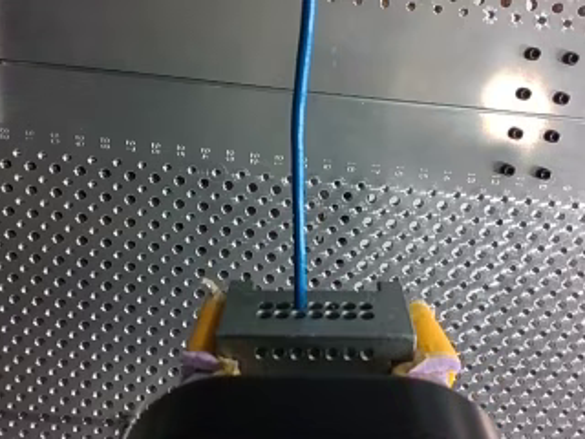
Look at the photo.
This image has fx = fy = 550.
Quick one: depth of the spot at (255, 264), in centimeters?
47.7 cm
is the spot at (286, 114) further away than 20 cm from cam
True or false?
true
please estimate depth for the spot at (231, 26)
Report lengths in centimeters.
42.2 cm
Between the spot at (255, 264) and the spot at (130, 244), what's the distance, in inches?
4.2 in
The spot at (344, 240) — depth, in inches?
18.6 in
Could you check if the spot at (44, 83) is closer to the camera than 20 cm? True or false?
false
